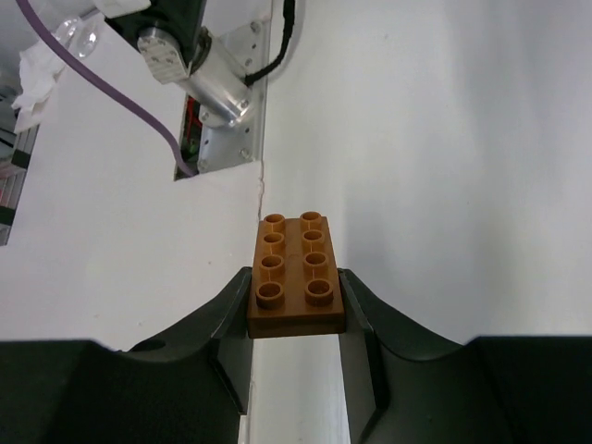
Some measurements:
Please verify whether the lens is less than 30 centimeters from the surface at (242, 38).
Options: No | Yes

No

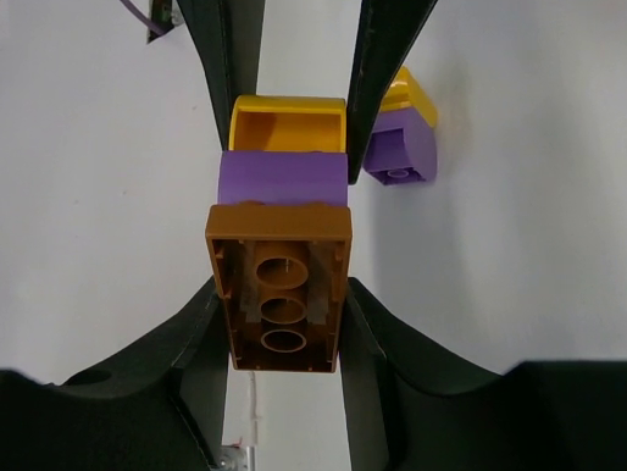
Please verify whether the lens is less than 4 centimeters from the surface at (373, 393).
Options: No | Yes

No

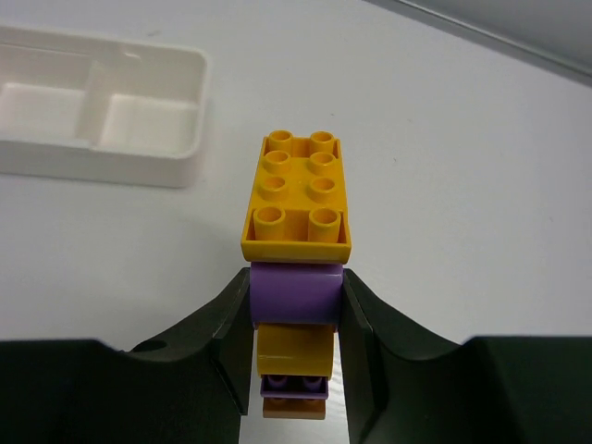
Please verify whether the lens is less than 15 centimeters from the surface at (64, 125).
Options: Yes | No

No

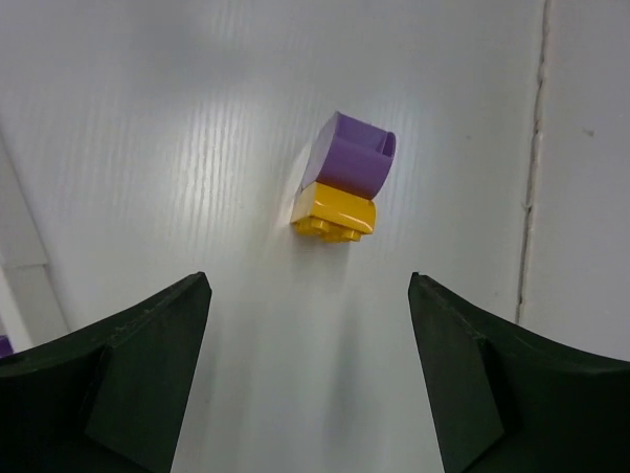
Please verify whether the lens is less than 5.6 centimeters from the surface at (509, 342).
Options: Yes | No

No

